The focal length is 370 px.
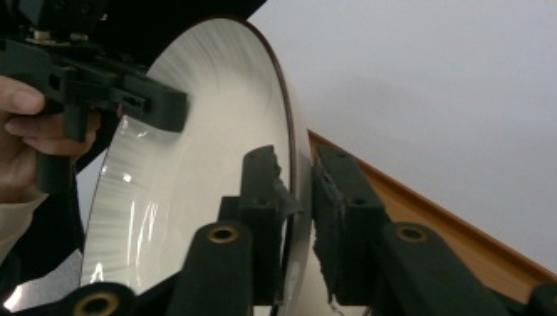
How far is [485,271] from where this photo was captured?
0.729 feet

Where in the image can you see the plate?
(195,173)

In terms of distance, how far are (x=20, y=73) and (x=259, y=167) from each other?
0.610 feet

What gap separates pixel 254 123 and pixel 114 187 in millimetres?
107

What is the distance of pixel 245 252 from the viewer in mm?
62

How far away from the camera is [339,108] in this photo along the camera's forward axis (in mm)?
373

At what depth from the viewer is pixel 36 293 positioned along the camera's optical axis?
1.40 metres

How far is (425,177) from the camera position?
28.2 cm

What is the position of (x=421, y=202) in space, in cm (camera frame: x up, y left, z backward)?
(-3.1, -10.1, -26.1)

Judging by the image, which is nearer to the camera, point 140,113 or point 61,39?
point 140,113

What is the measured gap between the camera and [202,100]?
194mm

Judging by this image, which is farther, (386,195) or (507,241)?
(386,195)

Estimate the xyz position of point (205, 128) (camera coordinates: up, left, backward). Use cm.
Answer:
(1.6, 3.9, -19.1)

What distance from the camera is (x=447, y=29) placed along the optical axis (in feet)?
1.20

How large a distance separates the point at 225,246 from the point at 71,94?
0.17 meters

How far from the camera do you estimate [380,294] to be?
0.223 feet

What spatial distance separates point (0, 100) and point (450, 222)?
0.29 metres

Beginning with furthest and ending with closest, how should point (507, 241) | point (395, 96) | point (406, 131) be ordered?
point (395, 96), point (406, 131), point (507, 241)
